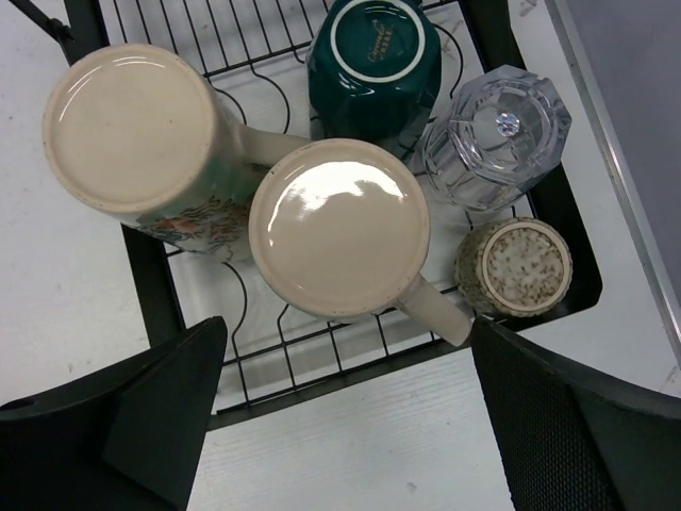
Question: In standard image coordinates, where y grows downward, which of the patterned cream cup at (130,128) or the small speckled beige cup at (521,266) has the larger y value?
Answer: the small speckled beige cup

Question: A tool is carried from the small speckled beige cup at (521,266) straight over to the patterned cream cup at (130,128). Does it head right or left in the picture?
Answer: left

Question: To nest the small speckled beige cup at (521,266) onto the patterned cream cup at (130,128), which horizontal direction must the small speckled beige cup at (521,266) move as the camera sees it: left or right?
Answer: left

